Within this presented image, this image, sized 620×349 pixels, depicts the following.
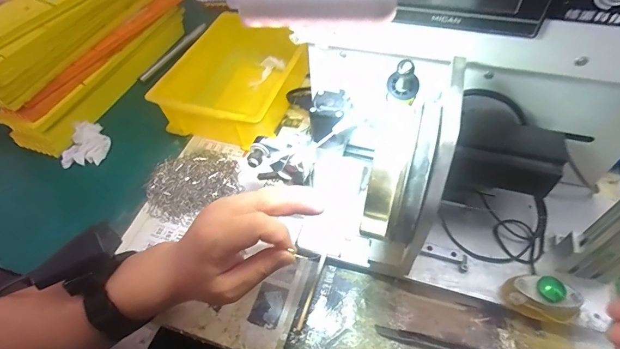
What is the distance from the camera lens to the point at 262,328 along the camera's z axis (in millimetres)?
373

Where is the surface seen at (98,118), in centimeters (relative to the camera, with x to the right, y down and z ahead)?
(-34.0, -9.1, 57.9)

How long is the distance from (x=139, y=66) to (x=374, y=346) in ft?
1.91

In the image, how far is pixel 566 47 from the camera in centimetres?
28.3

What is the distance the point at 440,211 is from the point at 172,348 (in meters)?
0.43

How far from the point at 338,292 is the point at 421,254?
99 millimetres

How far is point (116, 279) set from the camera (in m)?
0.32

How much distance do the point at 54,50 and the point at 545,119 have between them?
0.62 meters

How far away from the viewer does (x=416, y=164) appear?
0.25 meters

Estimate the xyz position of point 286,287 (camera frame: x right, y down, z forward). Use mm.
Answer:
(-26, 125, 399)

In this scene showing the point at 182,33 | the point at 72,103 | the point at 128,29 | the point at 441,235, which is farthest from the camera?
the point at 182,33

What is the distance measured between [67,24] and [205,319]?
441 mm

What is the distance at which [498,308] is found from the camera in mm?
371

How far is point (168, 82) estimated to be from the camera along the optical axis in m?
0.53

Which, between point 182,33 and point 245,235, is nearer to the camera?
point 245,235

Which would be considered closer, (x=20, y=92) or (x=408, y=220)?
(x=408, y=220)

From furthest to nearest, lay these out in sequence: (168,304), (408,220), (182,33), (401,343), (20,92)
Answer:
(182,33)
(20,92)
(401,343)
(168,304)
(408,220)

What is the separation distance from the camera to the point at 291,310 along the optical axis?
0.38 meters

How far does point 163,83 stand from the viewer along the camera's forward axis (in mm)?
522

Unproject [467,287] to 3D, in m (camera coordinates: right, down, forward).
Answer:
(0.161, 0.115, 0.369)

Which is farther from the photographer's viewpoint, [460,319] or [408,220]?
[460,319]

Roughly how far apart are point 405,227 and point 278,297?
0.617 feet

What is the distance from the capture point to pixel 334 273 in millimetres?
406
